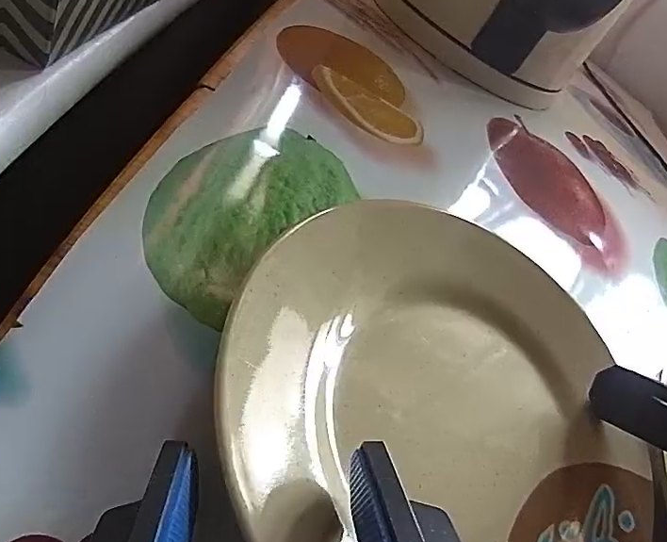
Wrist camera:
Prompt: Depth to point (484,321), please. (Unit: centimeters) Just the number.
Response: 18.4

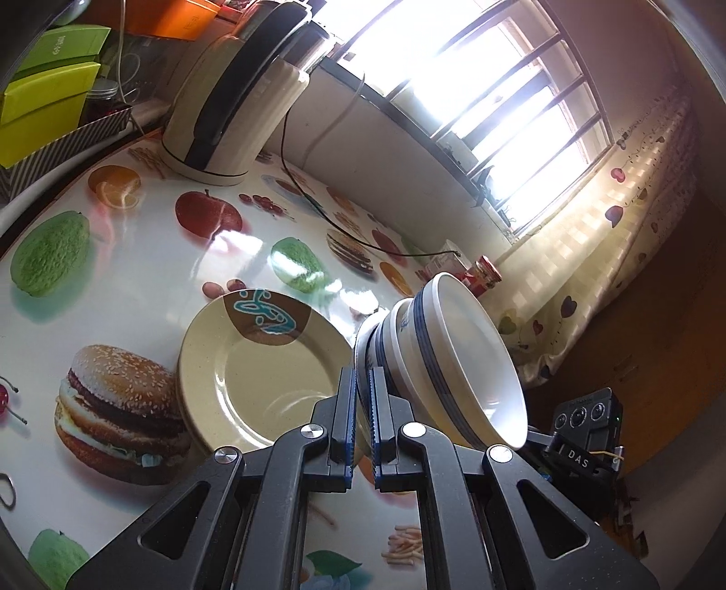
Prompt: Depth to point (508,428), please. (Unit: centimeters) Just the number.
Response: 13.3

